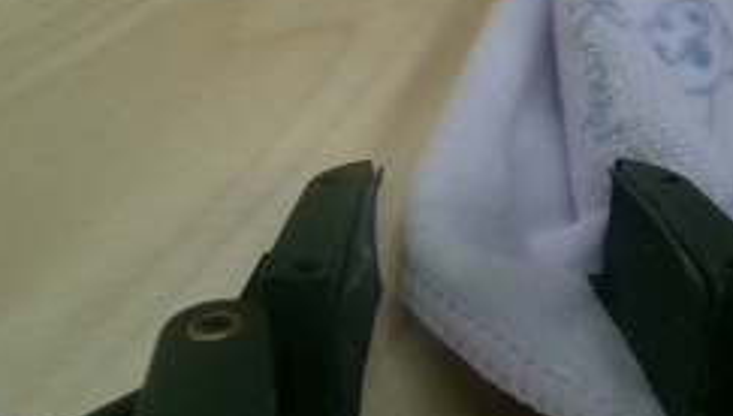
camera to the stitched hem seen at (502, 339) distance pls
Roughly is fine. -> 86 millimeters
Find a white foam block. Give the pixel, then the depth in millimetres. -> I can't answer that: there isn't a white foam block in the photo.
